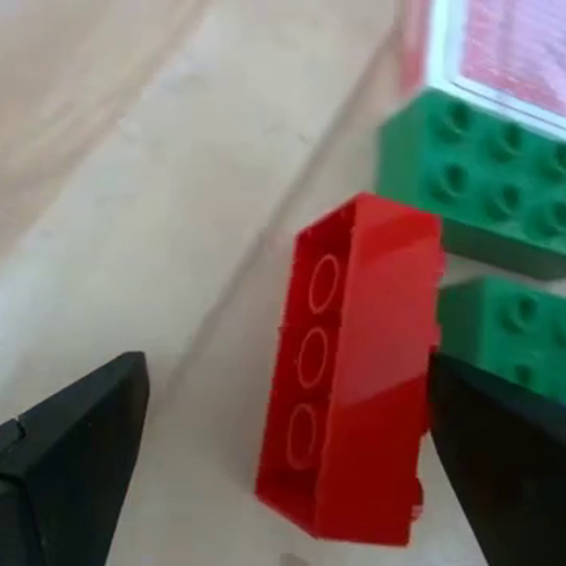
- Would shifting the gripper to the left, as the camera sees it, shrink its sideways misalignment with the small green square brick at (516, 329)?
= no
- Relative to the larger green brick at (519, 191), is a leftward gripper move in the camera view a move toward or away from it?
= away from
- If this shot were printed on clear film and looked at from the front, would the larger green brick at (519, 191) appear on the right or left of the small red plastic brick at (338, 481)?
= right
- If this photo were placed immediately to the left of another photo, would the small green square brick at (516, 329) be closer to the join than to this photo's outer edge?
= yes
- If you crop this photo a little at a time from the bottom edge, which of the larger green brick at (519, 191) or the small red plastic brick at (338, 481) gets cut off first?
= the small red plastic brick
